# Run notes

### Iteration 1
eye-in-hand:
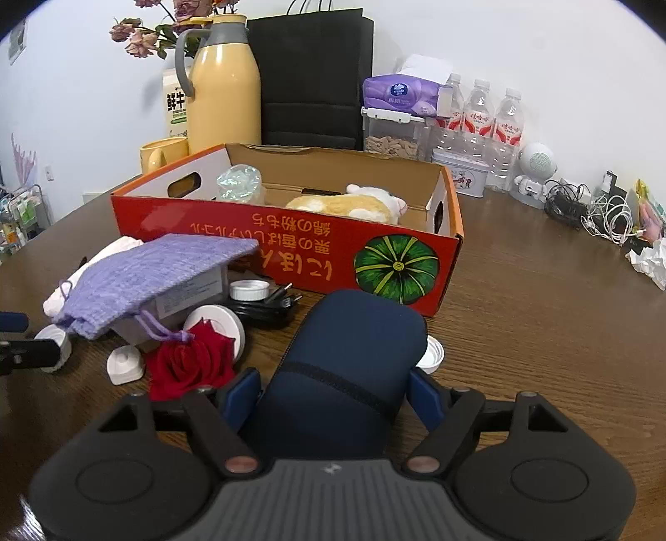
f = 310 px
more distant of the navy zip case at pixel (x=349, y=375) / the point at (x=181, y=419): navy zip case at pixel (x=349, y=375)
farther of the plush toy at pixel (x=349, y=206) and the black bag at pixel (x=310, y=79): black bag

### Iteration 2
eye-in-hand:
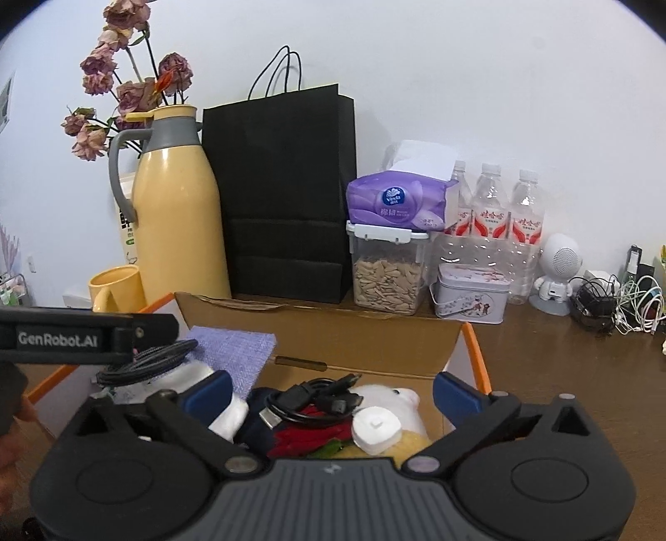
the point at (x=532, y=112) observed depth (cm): 37.2
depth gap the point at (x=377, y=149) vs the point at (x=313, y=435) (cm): 31.2
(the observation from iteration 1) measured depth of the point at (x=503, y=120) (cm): 46.0
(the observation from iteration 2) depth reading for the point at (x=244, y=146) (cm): 43.4
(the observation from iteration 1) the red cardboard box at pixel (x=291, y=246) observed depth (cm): 22.3
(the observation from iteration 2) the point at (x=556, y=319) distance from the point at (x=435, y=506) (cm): 51.5
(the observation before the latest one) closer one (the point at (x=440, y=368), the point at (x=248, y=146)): point at (x=440, y=368)
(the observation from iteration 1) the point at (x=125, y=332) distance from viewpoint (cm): 16.4
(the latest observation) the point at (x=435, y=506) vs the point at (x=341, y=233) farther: point at (x=341, y=233)
